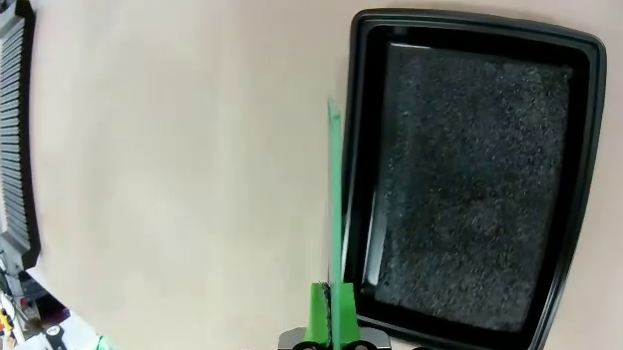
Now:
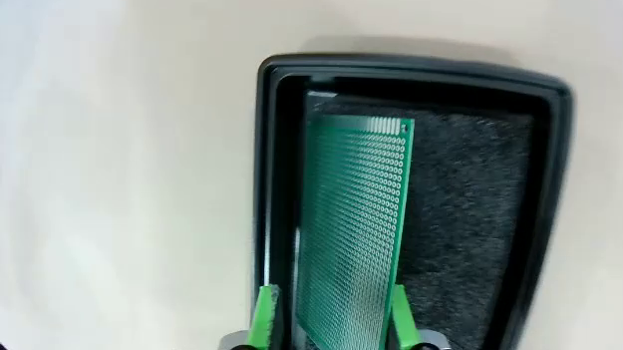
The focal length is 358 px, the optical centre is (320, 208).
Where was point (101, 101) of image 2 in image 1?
[191, 54]
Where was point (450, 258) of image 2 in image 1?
[509, 185]
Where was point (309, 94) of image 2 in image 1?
[391, 44]
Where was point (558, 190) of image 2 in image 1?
[596, 126]
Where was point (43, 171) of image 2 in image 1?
[124, 121]
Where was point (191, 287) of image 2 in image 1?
[271, 220]
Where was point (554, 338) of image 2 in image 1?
[597, 275]
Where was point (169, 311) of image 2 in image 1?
[246, 245]
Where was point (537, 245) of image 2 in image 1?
[581, 174]
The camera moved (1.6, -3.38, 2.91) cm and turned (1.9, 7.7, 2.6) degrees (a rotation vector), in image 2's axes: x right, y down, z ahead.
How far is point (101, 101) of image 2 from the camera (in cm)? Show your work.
In image 1: (191, 54)
Lens distortion: too large to triangulate
Estimated depth ≈ 22.5 cm
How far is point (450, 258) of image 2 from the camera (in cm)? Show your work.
In image 1: (509, 185)
Lens distortion: too large to triangulate
Estimated depth ≈ 16.2 cm
